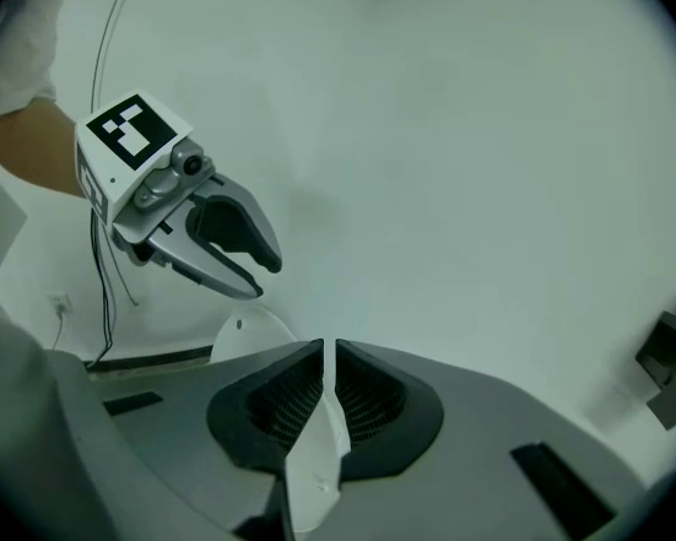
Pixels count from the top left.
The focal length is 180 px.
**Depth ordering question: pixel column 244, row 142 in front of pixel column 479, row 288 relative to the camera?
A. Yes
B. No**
B

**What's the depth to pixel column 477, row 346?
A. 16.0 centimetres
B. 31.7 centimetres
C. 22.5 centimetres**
B

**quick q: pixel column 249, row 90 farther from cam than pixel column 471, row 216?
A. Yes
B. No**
A

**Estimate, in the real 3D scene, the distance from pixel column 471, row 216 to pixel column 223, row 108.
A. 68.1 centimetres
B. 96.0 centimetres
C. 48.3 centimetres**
A

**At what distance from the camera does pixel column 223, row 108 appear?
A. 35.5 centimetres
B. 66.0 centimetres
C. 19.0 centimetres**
A

